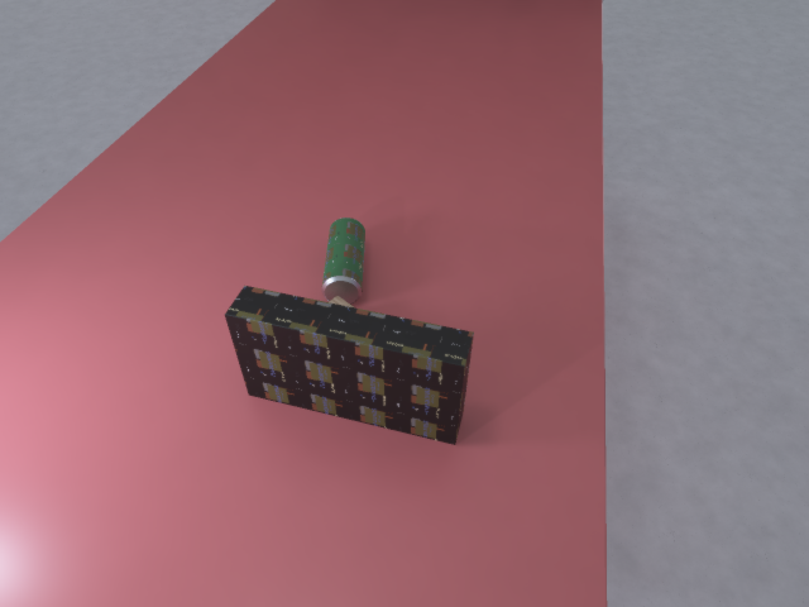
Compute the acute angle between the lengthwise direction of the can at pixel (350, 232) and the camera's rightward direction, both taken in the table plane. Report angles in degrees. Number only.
90
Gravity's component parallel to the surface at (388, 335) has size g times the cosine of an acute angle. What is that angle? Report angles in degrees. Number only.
90
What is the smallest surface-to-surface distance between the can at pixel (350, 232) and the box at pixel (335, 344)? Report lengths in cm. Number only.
11.7
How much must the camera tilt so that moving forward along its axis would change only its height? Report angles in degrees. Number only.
45
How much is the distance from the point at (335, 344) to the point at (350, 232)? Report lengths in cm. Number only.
28.6
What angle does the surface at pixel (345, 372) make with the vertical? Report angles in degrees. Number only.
0
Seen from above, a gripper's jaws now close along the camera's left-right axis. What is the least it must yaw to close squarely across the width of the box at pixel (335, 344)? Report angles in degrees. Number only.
75
